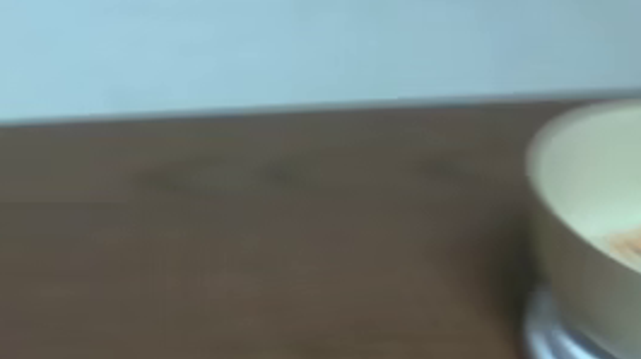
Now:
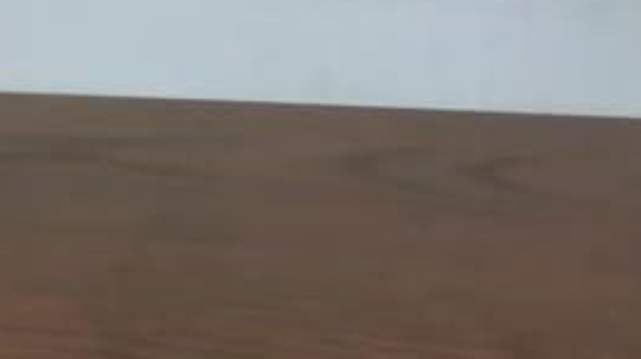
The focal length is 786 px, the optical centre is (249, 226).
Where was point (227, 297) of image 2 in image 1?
[39, 337]
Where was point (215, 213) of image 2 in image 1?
[22, 248]
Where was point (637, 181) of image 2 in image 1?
[414, 170]
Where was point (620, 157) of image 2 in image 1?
[399, 147]
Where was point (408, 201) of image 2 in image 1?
[209, 213]
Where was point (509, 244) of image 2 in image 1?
[302, 247]
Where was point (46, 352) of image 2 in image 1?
out of view
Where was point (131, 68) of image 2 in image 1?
out of view
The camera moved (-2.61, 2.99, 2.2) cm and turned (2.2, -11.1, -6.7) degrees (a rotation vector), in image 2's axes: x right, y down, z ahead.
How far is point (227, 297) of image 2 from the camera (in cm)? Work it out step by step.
Match in image 1: (39, 337)
Lens distortion: small
Without the rotation = (39, 337) rotated by (-2.2, 11.1, 6.7) degrees = (182, 348)
Shift in y = 348 - 297 = 51 px
Pixels from centre = 348 - 226 = 122 px
Depth = (focal length × move down - pixels from centre × move ahead) / shift = (786 × 2.99 - 122 × 2.2) / 51 = (2350.14 - 268.4) / 51 = 2081.74 / 51 = 40.8 cm
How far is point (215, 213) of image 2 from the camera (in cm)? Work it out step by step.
Match in image 1: (22, 248)
Lens distortion: small
Without the rotation = (22, 248) rotated by (-2.2, 11.1, 6.7) degrees = (177, 260)
Shift in y = 260 - 213 = 47 px
Pixels from centre = 260 - 226 = 34 px
Depth = (focal length × move down - pixels from centre × move ahead) / shift = (786 × 2.99 - 34 × 2.2) / 47 = (2350.14 - 74.8) / 47 = 2275.34 / 47 = 48.4 cm
